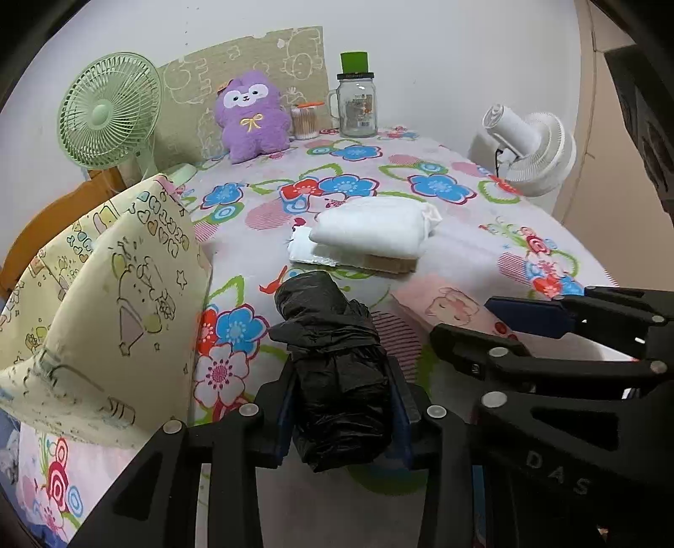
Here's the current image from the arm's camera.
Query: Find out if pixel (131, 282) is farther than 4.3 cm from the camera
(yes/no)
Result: yes
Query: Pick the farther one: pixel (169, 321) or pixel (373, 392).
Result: pixel (169, 321)
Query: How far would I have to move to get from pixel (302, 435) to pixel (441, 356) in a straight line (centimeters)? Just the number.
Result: 8
